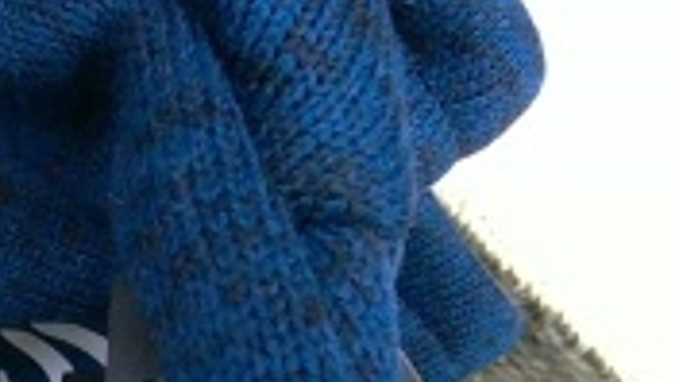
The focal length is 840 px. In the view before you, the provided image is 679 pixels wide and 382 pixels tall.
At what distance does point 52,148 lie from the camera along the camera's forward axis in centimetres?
10.3

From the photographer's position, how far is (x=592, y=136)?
14.38 inches

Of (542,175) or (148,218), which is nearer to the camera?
(148,218)

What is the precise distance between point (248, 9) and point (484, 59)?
0.04 meters

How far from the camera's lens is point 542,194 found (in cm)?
35.4

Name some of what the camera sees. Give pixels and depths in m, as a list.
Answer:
- garment (75, 102): 0.094 m

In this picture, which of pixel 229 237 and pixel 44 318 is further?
pixel 44 318

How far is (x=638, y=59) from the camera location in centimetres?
37.9

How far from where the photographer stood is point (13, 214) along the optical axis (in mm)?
111

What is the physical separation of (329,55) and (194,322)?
30 millimetres

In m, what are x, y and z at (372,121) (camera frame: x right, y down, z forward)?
(0.003, -0.007, 0.089)

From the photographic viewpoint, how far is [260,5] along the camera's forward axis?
0.282 ft

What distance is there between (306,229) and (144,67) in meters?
0.02

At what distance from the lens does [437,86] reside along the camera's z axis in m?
0.12

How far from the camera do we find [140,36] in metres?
0.09

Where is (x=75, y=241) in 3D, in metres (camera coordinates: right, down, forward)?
(-0.036, 0.007, 0.112)

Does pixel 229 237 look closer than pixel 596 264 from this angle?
Yes

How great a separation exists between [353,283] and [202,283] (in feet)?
0.05
